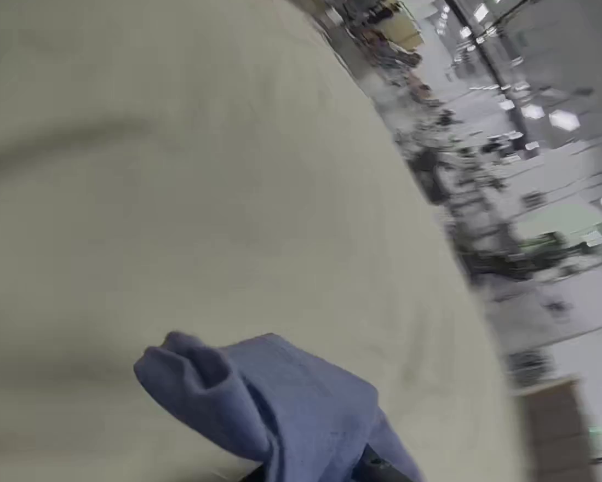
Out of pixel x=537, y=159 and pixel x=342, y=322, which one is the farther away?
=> pixel x=537, y=159
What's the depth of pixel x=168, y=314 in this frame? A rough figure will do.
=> 16 cm
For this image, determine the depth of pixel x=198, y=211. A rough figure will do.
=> 21 cm
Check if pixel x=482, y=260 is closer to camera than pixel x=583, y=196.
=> yes
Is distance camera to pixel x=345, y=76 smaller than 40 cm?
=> no
